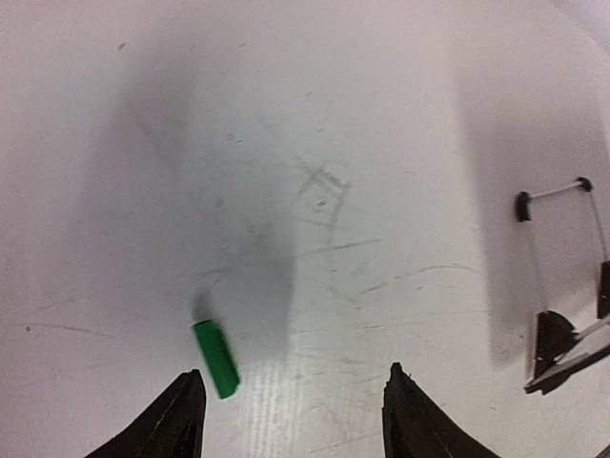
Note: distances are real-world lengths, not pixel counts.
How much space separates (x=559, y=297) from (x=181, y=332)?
32.5 centimetres

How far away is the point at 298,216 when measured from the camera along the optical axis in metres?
0.180

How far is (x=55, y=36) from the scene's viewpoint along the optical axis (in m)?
0.152

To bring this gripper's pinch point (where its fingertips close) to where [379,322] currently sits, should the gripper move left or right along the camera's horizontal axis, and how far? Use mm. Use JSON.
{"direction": "right", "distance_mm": 50}

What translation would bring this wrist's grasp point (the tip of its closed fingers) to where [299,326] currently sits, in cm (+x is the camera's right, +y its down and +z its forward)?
(0.1, 0.6, 8.1)

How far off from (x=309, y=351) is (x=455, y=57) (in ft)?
0.826

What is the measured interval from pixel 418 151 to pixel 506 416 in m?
0.243

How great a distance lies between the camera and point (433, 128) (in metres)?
0.210

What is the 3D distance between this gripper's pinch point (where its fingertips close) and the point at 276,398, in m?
0.089

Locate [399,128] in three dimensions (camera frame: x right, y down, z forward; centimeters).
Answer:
(6.9, -6.3, 20.3)

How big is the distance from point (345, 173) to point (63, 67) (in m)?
0.194

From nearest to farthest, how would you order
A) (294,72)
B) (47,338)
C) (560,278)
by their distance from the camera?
(47,338) < (294,72) < (560,278)

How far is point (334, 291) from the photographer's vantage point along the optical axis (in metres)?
0.181

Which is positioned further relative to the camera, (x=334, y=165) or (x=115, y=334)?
(x=334, y=165)

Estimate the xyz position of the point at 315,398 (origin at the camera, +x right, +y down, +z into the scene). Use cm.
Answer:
(1.1, 10.3, 17.3)

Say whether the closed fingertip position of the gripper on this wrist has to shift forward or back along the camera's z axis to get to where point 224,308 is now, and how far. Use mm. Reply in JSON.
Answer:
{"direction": "forward", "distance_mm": 72}

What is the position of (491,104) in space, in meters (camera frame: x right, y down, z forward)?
(0.166, -0.101, 0.230)

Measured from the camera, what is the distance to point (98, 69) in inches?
6.26

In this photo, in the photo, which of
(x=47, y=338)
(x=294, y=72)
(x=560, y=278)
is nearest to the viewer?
(x=47, y=338)

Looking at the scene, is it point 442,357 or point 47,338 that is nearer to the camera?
point 47,338

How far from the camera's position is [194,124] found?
171 millimetres

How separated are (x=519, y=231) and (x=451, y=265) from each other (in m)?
0.085

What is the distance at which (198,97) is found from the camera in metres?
0.173

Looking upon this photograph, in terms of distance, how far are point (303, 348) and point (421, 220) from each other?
0.109m

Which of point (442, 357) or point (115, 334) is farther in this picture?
point (442, 357)

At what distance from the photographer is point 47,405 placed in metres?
0.132

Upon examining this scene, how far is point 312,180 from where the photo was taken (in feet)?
0.605
